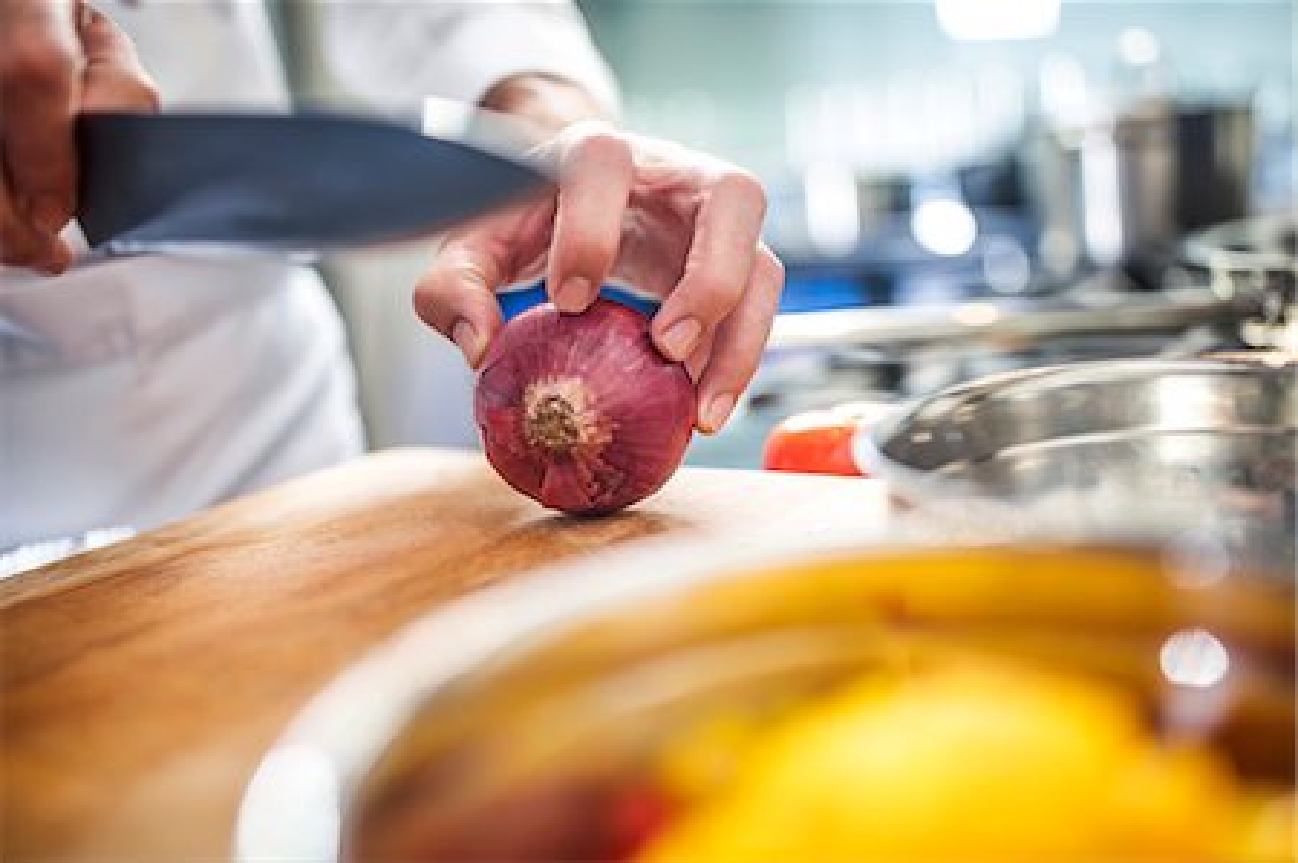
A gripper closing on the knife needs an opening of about 5.4 cm.
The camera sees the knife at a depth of 91.1 cm.
